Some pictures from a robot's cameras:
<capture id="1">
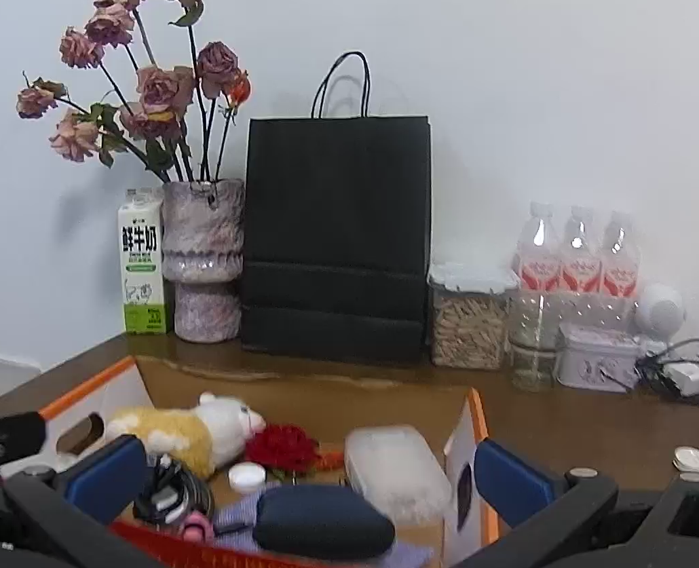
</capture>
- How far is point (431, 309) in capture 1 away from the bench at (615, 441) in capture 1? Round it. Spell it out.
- Thirty centimetres.
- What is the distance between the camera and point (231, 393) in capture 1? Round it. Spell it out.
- Forty-six centimetres.
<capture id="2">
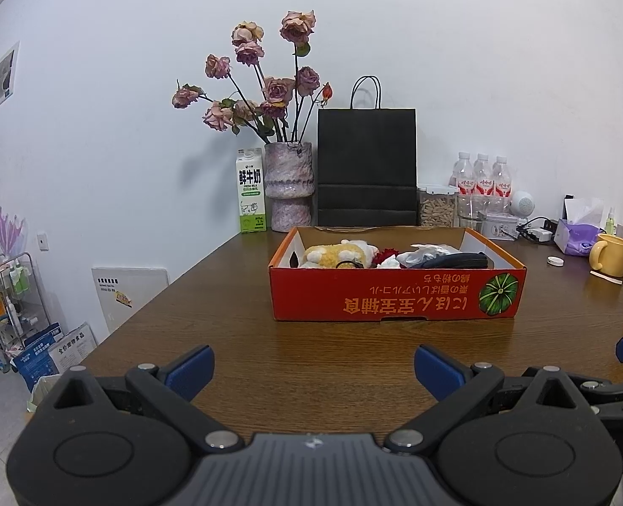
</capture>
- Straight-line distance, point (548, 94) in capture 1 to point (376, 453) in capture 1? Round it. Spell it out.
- Fifty-seven centimetres.
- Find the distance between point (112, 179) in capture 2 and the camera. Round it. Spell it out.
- One hundred one centimetres.
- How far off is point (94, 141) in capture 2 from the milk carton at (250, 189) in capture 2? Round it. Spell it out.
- Seventy-five centimetres.
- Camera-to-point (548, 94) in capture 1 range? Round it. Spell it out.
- Sixty-seven centimetres.
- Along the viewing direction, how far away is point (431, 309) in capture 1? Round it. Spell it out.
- Sixty-six centimetres.
